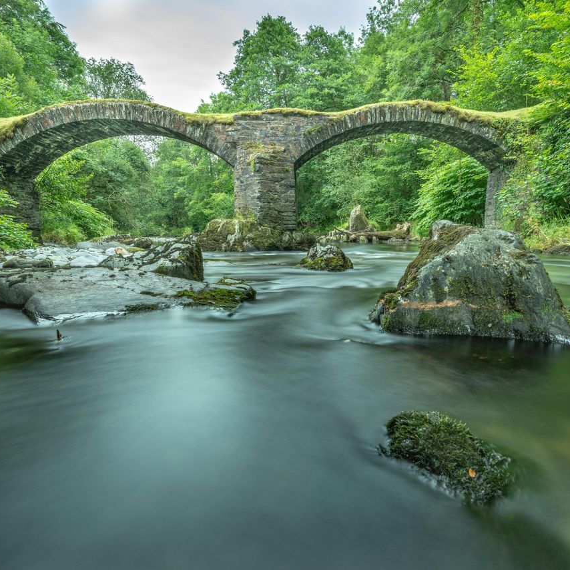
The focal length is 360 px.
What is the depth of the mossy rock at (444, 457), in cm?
90.0
